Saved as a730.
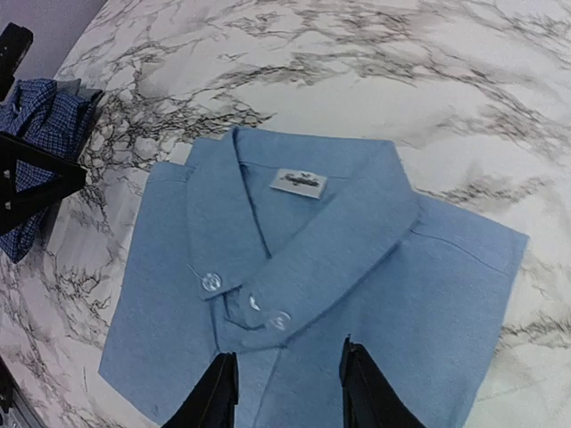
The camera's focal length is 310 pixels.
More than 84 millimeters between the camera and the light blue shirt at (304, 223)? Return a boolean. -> true
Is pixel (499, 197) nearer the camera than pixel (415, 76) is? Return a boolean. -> true
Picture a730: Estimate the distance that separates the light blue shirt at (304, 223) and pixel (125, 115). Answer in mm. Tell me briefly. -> 265 millimeters or so.
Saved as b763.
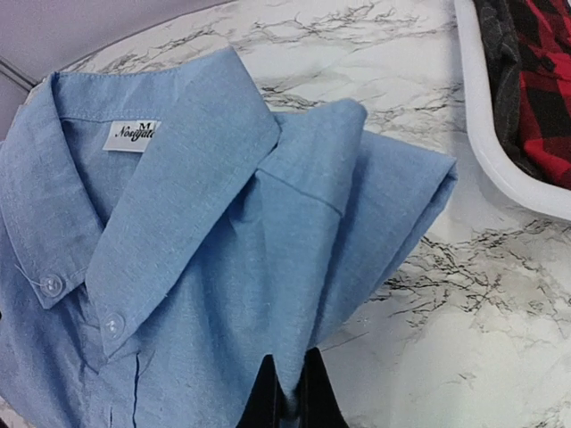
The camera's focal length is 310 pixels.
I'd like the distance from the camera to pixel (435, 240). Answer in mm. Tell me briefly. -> 204 millimeters.
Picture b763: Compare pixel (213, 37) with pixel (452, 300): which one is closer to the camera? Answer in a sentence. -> Pixel (452, 300) is closer to the camera.
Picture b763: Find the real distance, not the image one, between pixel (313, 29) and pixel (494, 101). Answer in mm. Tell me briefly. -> Roughly 239 millimeters in a straight line.
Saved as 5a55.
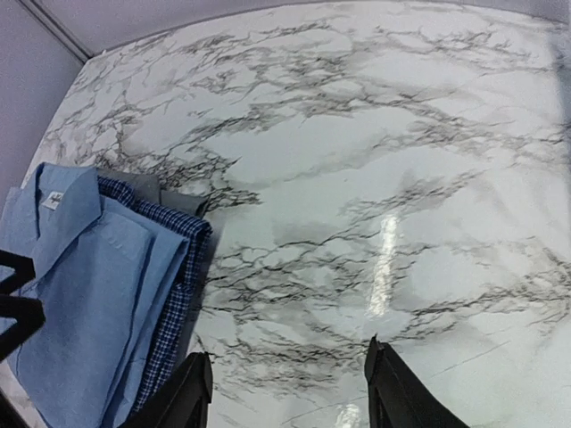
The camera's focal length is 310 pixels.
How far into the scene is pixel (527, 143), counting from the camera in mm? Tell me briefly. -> Looks like 217 millimeters.
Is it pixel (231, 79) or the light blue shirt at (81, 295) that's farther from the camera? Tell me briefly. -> pixel (231, 79)
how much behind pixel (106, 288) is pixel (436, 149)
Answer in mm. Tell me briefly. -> Roughly 38 millimeters farther from the camera.
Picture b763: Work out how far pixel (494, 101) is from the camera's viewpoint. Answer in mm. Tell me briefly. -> 131 millimeters or so.
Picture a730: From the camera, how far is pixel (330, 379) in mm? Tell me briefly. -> Roughly 164 millimeters from the viewpoint.
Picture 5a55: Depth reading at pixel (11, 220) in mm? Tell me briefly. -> Approximately 282 millimeters.
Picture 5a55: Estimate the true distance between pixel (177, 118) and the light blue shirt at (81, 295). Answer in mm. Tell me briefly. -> Around 245 millimeters.
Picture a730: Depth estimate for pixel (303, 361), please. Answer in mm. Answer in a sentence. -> I'd say 171 millimeters.
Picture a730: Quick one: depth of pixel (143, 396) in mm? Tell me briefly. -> 210 millimeters from the camera.
